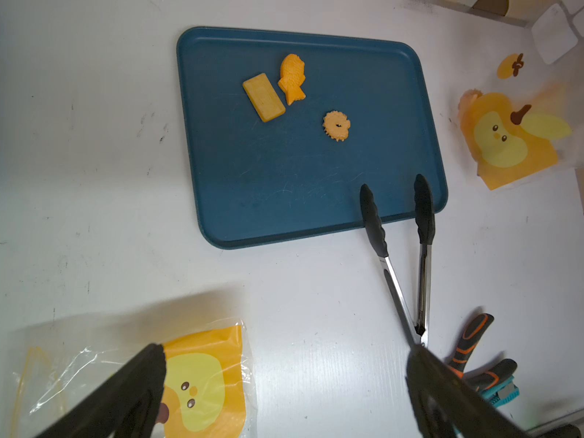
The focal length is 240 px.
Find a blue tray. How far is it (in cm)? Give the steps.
Position in the image: (278, 180)
Edges: (298, 33), (326, 232)
Span in the image = √((326 − 298)² + (232 − 33)²) = 201 px
Real span ≈ 27.3 cm
Distance = focal length × real span ÷ span in the image = 240 × 27.3 ÷ 201 = 32.6 cm
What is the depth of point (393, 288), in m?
0.344
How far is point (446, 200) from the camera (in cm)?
38.6
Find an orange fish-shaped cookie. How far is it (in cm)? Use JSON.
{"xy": [291, 81], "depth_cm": 33.1}
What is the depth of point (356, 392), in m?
0.319
